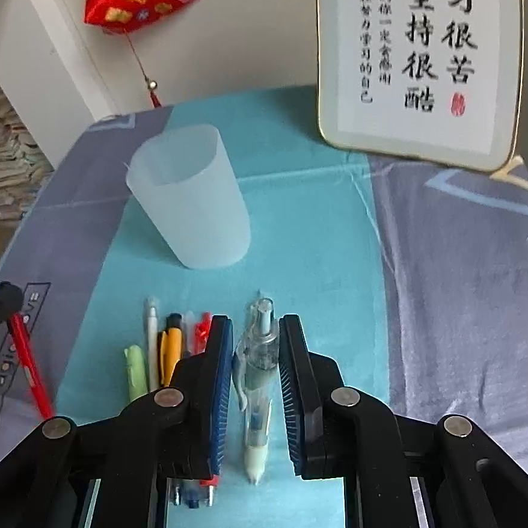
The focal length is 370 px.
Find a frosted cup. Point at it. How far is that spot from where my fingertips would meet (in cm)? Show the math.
Where the fingertips would meet: pixel (257, 332), depth ≈ 12.9 cm
Frosted cup: pixel (191, 199), depth ≈ 24.2 cm
Ahead = object depth - fingertip depth = 24.2 - 12.9 = 11.3 cm
Right of the fingertips ≈ -4.2 cm
Down from the fingertips ≈ -5.7 cm
Distance = sqrt(ahead^2 + right^2 + down^2) = sqrt(11.3^2 + (-4.2)^2 + (-5.7)^2) = 13.3 cm
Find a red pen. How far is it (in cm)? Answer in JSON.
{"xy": [32, 373], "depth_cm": 21.8}
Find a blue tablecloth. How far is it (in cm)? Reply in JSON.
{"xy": [468, 289], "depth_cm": 23.1}
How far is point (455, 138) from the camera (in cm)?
29.2
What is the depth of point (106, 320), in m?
0.294
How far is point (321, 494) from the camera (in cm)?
17.2
